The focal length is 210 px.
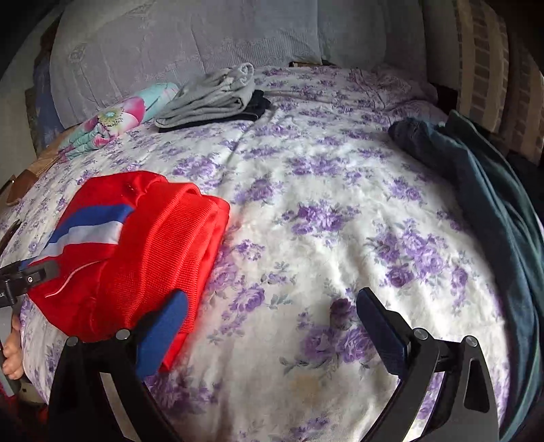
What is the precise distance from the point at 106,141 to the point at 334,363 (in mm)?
716

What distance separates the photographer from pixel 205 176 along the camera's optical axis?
0.787 feet

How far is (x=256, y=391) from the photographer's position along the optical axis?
82 mm

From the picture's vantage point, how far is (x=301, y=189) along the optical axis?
0.203 metres

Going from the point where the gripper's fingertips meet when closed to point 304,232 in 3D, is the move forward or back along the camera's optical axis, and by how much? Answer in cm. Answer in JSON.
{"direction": "forward", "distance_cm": 3.2}

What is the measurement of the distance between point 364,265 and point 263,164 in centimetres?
17.4

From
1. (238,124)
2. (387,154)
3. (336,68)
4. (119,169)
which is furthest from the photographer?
(336,68)

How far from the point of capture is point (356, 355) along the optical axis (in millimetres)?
91

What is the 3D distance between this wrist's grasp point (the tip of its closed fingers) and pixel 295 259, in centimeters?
2.7

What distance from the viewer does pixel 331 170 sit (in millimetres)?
229

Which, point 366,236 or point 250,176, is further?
point 250,176

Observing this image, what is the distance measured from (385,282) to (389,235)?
4.6cm

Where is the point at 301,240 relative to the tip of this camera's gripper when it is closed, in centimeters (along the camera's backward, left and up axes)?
(-2.7, -2.0, 3.0)

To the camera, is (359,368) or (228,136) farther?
(228,136)

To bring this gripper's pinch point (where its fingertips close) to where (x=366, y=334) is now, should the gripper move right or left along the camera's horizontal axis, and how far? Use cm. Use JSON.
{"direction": "right", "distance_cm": 5.1}

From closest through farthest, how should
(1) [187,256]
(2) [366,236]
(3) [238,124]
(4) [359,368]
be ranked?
(4) [359,368] → (1) [187,256] → (2) [366,236] → (3) [238,124]

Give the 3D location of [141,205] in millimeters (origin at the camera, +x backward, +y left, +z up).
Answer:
(-133, 98, 19)

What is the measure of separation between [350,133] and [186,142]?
300mm

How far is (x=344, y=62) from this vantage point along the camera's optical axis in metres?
0.527

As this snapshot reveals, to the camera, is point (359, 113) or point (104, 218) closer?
point (104, 218)

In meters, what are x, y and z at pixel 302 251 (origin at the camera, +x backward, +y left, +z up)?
(-0.148, -0.020, -0.014)

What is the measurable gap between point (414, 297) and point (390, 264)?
0.102 feet

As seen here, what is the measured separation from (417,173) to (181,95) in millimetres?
574

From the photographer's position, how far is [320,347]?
0.097 m

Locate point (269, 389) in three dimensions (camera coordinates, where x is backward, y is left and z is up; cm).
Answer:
(-8.2, 0.2, -7.9)

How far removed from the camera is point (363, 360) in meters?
0.088

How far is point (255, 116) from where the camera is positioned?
42.6cm
